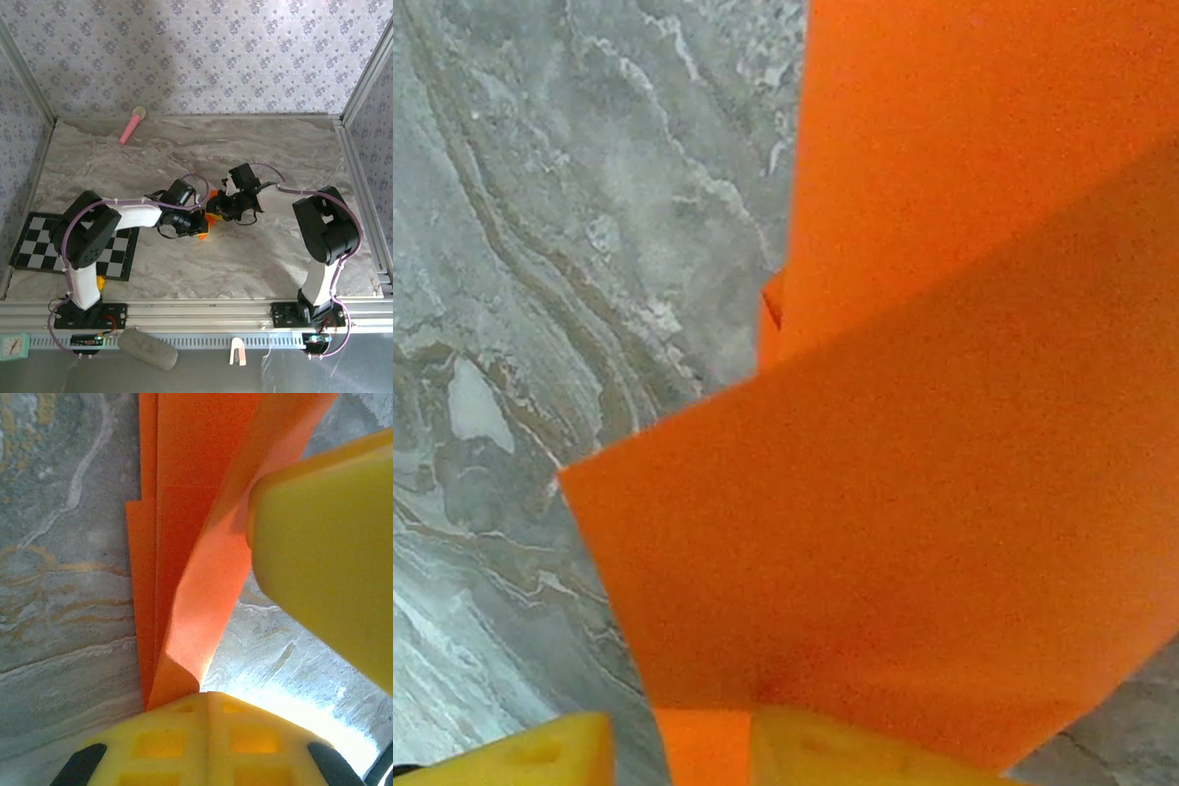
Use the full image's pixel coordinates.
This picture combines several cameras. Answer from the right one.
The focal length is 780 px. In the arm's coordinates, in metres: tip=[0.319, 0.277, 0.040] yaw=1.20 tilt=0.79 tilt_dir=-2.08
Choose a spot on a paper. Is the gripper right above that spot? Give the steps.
Paper: pixel (989, 472)
Spot straight below the gripper: (716, 721)
Offset right in the image ≈ 0.028 m
Offset up in the image ≈ 0.040 m
Image right, in the arm's axes = (cos(yaw), sin(yaw)) = (cos(1.20), sin(1.20)) = (0.362, 0.932)
Image up, in the arm's axes = (-sin(yaw), cos(yaw)) = (-0.932, 0.362)
Move = offset right · image right + offset up · image up = 0.028 · (0.362, 0.932) + 0.040 · (-0.932, 0.362) = (-0.027, 0.041) m
Goal = tip + move = (0.319, 0.277) + (-0.027, 0.041) = (0.292, 0.318) m
Length of the move = √((-0.027)² + 0.041²) = 0.049 m
Lined up (within 0.02 m)? 0.049 ≥ 0.02, so no
